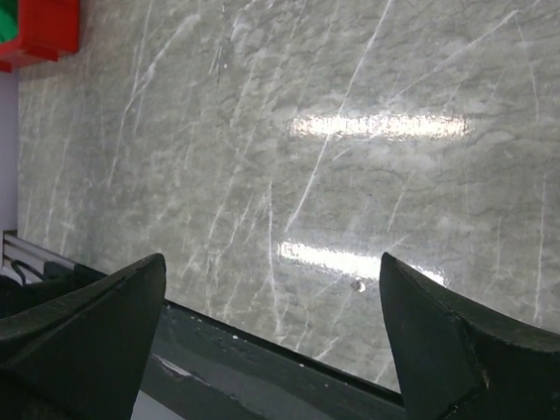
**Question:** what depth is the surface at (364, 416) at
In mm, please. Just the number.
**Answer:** 299

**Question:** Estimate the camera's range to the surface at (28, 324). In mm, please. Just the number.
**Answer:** 81

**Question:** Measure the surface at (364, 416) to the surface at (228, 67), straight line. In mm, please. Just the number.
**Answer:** 331

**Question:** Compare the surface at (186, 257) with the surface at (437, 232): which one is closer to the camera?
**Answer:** surface at (437, 232)

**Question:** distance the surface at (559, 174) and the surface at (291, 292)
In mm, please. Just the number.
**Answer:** 214

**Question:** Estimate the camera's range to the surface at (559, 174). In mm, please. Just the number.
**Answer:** 222

